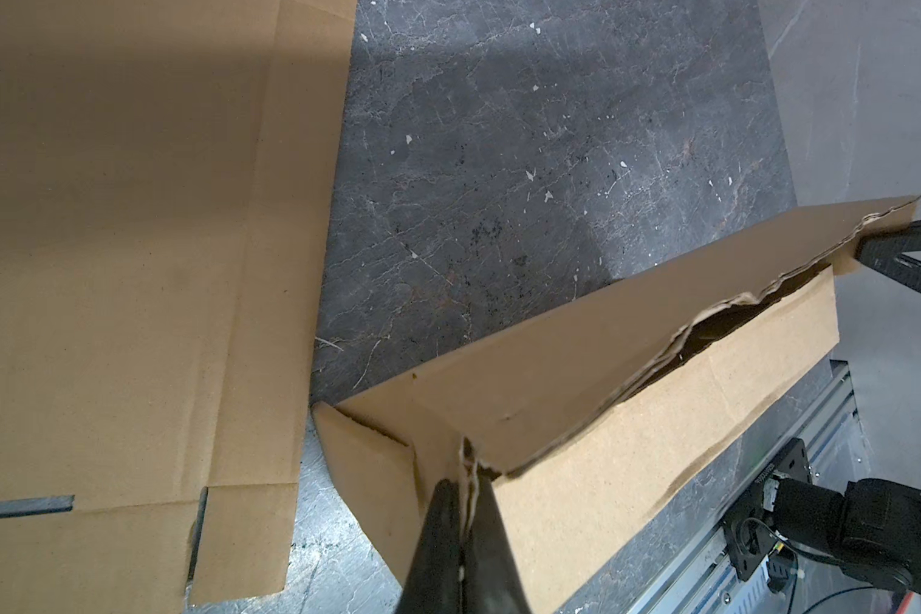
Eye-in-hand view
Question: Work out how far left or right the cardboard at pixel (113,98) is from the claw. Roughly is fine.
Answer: Left: 0.18 meters.

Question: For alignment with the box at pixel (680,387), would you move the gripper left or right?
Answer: Right.

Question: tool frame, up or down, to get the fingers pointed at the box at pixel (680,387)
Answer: Down.

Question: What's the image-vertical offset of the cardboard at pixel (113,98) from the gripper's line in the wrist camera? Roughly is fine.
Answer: Up: 0.07 meters.

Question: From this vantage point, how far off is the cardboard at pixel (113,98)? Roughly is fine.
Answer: 0.21 meters.

